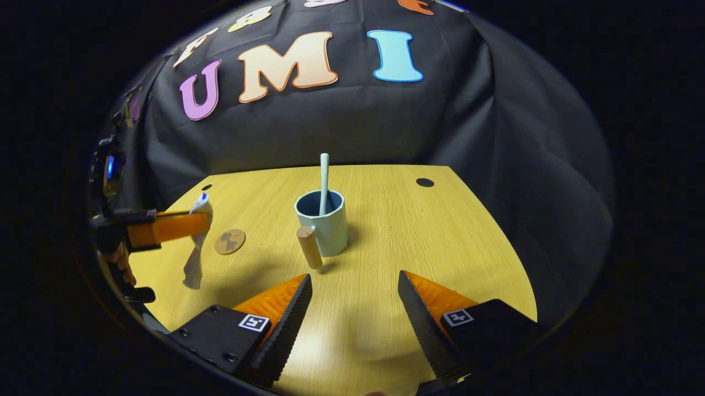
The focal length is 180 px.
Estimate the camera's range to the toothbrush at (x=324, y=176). The image puts the toothbrush at (x=324, y=176) at a depth of 27.9 cm.
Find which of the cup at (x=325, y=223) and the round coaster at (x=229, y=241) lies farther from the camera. Of the cup at (x=325, y=223) and the round coaster at (x=229, y=241), the one farther from the camera is the round coaster.
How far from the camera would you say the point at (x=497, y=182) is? As far as I can tell, the point at (x=497, y=182) is 58.3 cm from the camera.
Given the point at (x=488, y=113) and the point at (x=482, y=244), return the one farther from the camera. Between the point at (x=482, y=244) and the point at (x=488, y=113), the one that lies farther from the camera is the point at (x=488, y=113).
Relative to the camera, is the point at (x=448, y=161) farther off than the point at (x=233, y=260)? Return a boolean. true
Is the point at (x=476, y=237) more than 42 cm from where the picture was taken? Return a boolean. false
